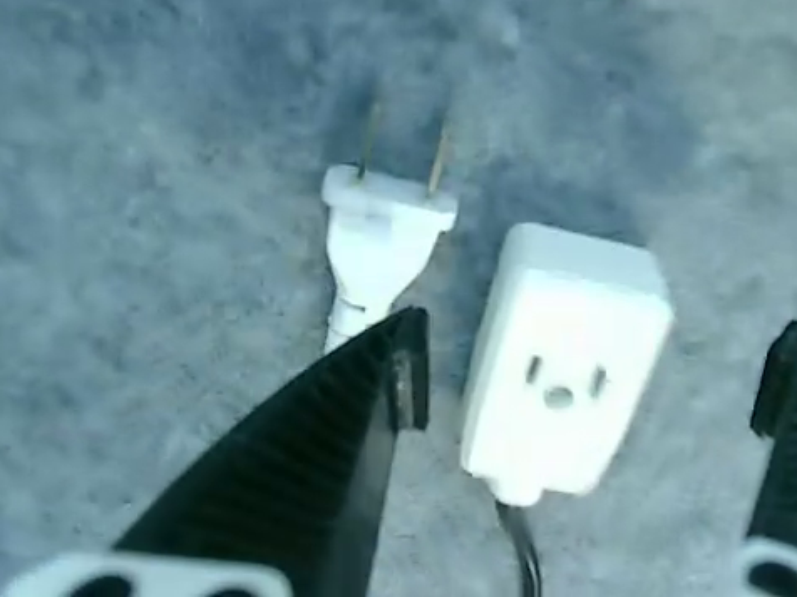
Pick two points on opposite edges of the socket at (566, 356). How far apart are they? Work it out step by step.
True size ≈ 5.6 cm
Edges: (524, 506), (600, 239)
Size in pixels = √((600 - 524)² + (506 - 239)²) = 278 px
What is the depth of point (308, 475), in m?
0.09
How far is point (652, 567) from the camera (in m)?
0.17
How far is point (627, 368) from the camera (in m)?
0.13
